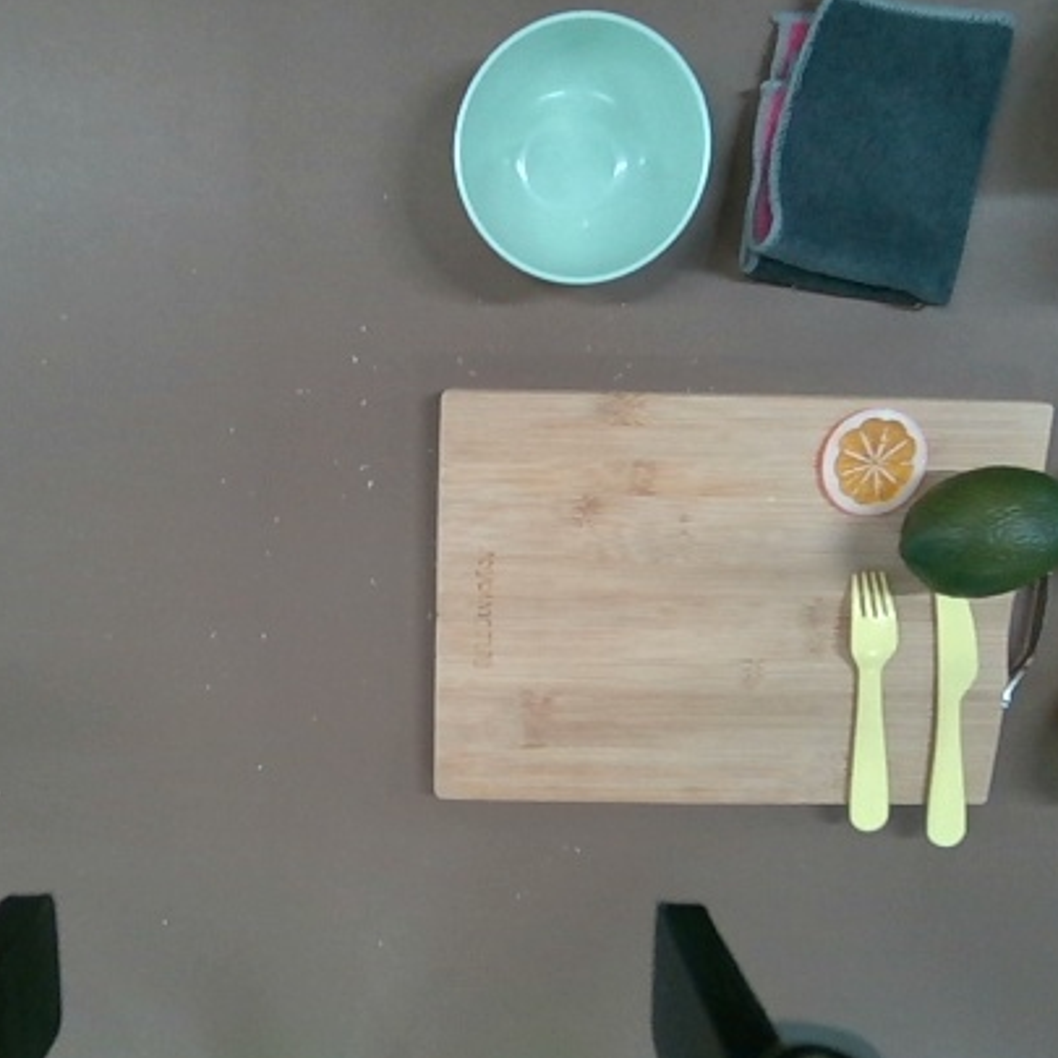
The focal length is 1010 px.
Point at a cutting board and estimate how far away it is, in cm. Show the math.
Pixel: (714, 594)
Endpoints: (738, 802), (744, 395)
Size in the image = √((744 - 738)² + (802 - 395)²) = 407 px
True size ≈ 23.7 cm
Distance from the camera = focal length × true size / size in the image = 1010 × 23.7 / 407 = 58.8 cm
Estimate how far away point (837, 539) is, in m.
0.55
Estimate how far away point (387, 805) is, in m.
0.61
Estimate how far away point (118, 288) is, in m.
0.54
